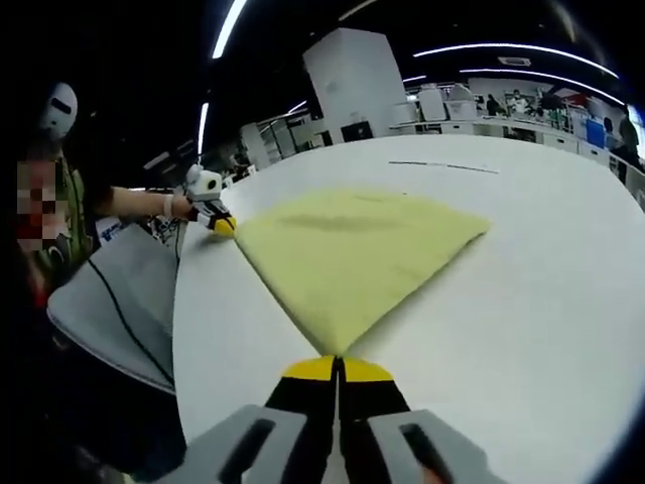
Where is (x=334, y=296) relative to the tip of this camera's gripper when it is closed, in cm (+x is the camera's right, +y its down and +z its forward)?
(-1.2, -2.4, 3.9)

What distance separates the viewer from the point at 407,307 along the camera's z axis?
145 mm

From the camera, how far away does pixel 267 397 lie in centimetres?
11.3

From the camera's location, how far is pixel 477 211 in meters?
0.219

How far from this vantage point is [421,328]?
128 mm

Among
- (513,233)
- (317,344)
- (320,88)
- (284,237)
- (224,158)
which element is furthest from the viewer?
(224,158)

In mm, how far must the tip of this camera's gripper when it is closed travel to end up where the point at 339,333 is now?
14

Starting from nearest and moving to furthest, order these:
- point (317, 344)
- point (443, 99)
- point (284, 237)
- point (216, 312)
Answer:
point (317, 344), point (216, 312), point (284, 237), point (443, 99)

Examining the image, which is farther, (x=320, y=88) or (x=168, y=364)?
(x=320, y=88)

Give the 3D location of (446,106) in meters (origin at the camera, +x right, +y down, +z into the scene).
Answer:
(1.188, -1.614, 1.595)

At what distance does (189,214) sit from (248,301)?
34.7 centimetres

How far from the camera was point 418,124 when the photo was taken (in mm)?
1968

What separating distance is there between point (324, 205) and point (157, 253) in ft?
1.248

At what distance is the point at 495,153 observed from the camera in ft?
1.361

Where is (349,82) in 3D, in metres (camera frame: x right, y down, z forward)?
(0.192, -2.409, 2.165)

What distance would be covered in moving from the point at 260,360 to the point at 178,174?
634.0 cm

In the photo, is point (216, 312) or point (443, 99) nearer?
point (216, 312)

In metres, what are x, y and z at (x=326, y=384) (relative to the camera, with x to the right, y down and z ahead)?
(-0.004, 0.054, 0.079)

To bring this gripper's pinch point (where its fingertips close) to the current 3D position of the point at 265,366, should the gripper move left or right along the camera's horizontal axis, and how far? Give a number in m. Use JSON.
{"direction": "left", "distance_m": 0.062}

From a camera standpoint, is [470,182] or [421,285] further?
[470,182]

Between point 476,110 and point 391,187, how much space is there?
233.5 centimetres

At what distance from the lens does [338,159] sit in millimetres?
781

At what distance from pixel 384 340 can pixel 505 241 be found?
158mm

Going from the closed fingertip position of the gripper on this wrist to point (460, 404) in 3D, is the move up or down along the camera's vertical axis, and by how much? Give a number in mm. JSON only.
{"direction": "down", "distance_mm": 22}

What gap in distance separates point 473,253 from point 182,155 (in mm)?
6490

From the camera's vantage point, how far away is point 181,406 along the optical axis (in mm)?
110

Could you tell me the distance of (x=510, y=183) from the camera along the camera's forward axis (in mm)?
256
